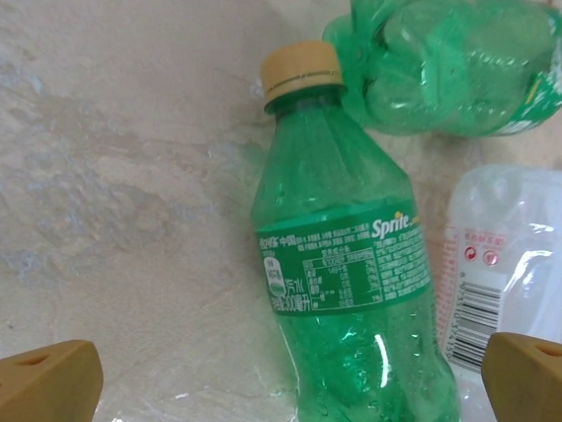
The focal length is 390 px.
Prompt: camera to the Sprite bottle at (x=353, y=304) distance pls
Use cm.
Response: 12.4 cm or so.

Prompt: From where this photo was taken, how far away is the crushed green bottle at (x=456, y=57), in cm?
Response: Roughly 14.1 cm from the viewpoint.

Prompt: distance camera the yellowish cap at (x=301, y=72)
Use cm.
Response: Maybe 13.4 cm.

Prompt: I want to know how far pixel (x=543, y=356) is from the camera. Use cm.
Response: Approximately 7.4 cm.

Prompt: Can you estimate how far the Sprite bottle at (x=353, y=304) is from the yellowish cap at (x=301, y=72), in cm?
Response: 8.1 cm

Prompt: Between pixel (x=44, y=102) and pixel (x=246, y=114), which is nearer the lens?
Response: Pixel (x=44, y=102) is in front.

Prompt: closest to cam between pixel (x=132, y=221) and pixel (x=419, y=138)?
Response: Looks like pixel (x=132, y=221).

